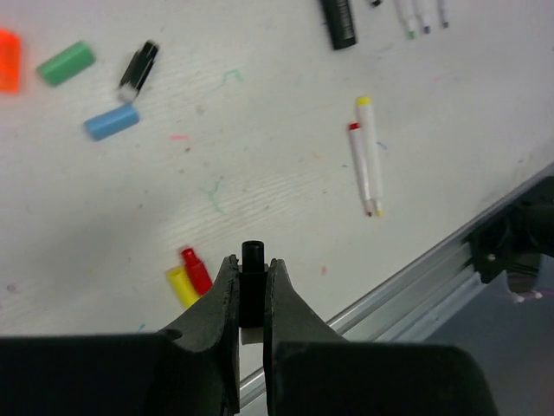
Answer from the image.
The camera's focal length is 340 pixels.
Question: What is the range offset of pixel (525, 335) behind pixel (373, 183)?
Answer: roughly 0.164 m

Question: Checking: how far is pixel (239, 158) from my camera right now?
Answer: roughly 0.259 m

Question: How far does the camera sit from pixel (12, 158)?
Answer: roughly 0.193 m

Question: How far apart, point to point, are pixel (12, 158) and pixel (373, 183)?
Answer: roughly 0.272 m

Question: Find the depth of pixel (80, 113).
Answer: roughly 0.207 m

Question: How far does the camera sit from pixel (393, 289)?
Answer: roughly 0.350 m

